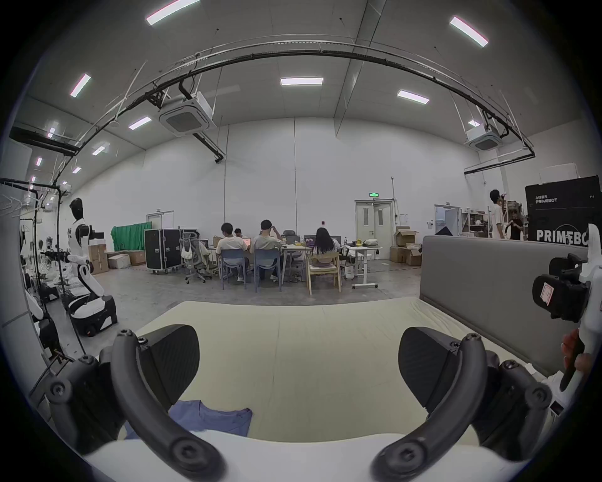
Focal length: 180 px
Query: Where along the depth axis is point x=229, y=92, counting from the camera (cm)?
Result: Close to 395.7 cm.
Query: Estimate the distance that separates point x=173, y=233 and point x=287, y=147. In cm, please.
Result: Around 489.1 cm, point to point.
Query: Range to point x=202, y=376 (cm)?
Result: It's about 51.1 cm away.
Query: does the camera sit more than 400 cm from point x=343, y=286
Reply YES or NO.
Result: NO
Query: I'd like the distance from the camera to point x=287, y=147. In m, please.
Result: Its depth is about 5.949 m.
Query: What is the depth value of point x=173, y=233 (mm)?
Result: Roughly 4576 mm.
